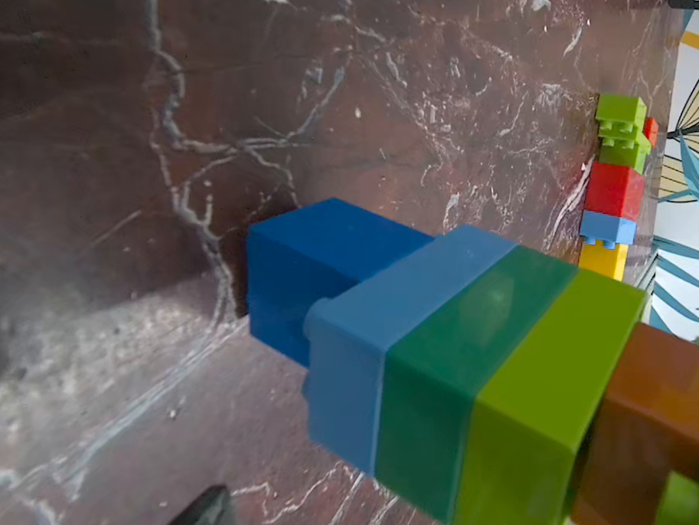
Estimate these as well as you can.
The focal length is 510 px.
Which is the more distant of pixel 254,337 and pixel 402,426?
Pixel 254,337.

What distance is there between pixel 284,83 and pixel 196,66?
Roughly 0.026 meters in a straight line.

For this image, is the camera closer to pixel 682,283 or not, when compared with pixel 207,344? Yes or no?
no

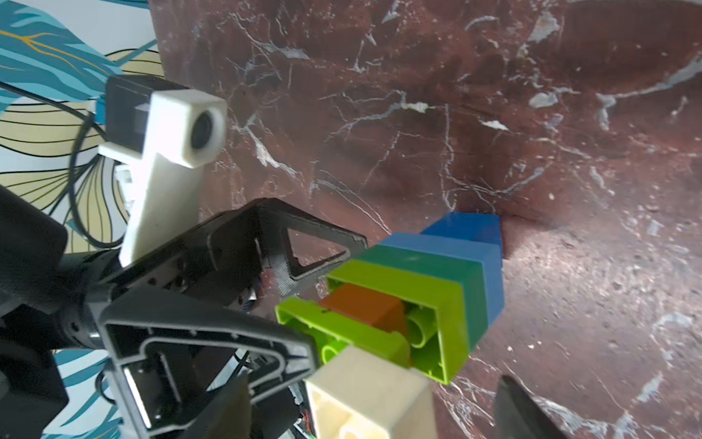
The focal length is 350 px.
Which is the more distant of pixel 598,385 and pixel 52,186?
Pixel 52,186.

What distance is there between pixel 598,385 and pixel 196,64?
Roughly 0.467 meters in a straight line.

For this image, is the camera closer to pixel 49,172 or not, when compared with pixel 524,131? Yes or no?
no

